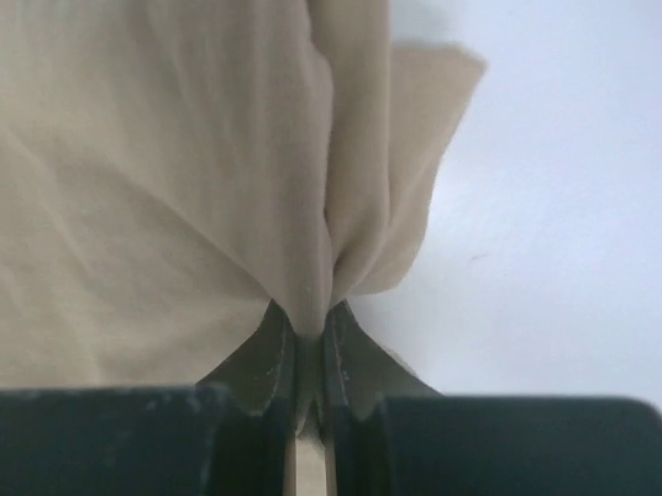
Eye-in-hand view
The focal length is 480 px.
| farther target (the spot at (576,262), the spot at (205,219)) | spot at (576,262) |
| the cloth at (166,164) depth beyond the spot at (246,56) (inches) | 0.9 |
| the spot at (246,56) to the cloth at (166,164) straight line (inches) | 1.7 |
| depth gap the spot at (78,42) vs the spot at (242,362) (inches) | 1.5 |
